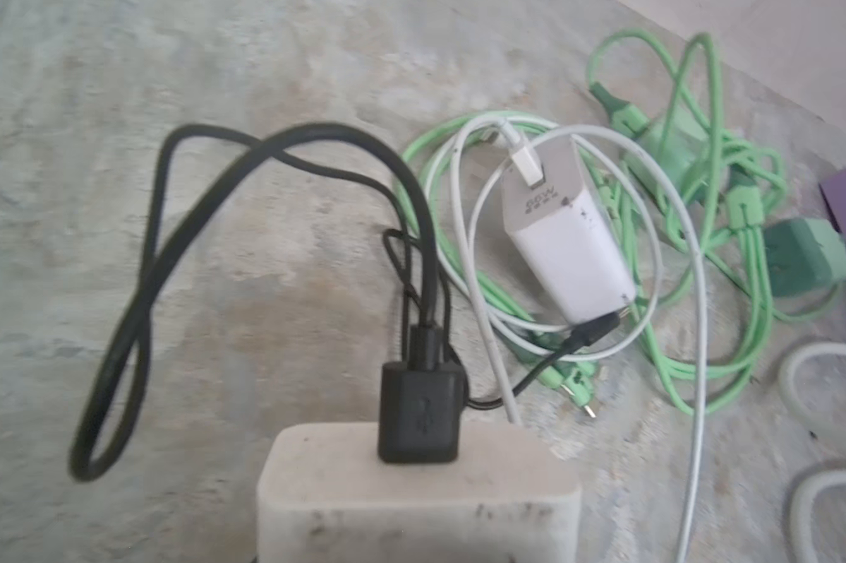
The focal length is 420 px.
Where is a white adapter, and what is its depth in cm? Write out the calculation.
Position in the image: (555, 221)
Edge pixels: (538, 181), (596, 317)
Size in pixels = √((596 - 538)² + (317 - 181)²) = 148 px
Real size ≈ 5.3 cm
Distance = focal length × real size / size in pixels = 420 × 5.3 / 148 = 15.0 cm
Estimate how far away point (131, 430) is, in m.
0.11
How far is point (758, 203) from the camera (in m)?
0.23
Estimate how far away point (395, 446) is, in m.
0.07
